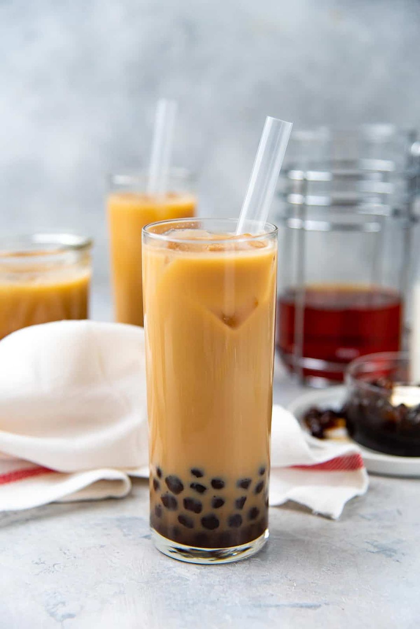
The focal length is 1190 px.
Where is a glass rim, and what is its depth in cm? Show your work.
Pixel: (210, 240)
Opposite edges: (141, 230), (278, 230)
Span in the image = 278 - 141 = 137 px
Physical span: about 6.6 cm
Depth = focal length * physical span / span in the image = 1190 * 6.6 / 137 = 57.3 cm
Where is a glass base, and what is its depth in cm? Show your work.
Pixel: (207, 552)
Opposite edges: (158, 550), (259, 550)
Span in the image = 259 - 158 = 101 px
Physical span: about 5.0 cm
Depth = focal length * physical span / span in the image = 1190 * 5.0 / 101 = 58.9 cm
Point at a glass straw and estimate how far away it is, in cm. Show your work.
Pixel: (265, 175)
Opposite edges: (249, 230), (280, 121)
Span in the image = sqrt((280 - 249)^2 + (230 - 121)^2) = 113 px
Physical span: about 5.6 cm
Depth = focal length * physical span / span in the image = 1190 * 5.6 / 113 = 59.0 cm
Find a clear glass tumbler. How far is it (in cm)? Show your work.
Pixel: (208, 385)
Opposite edges: (208, 219), (211, 561)
Span in the image = sqrt((211 - 208)^2 + (561 - 219)^2) = 342 px
Physical span: about 16.7 cm
Depth = focal length * physical span / span in the image = 1190 * 16.7 / 342 = 58.1 cm
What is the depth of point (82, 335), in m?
0.681
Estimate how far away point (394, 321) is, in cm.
87.2
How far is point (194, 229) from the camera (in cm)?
60.2
